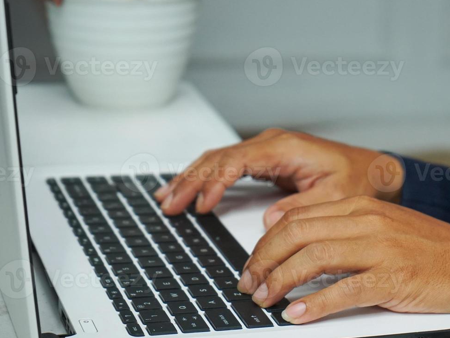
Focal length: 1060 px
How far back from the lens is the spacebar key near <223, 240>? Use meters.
0.763 m

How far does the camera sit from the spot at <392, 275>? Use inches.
26.3 in

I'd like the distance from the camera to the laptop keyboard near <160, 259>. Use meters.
0.723 m

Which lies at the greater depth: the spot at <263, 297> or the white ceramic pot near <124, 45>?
The white ceramic pot near <124, 45>

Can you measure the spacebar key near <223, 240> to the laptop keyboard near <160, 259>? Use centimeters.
5.8 cm

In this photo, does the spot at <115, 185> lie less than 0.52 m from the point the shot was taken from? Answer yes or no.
No

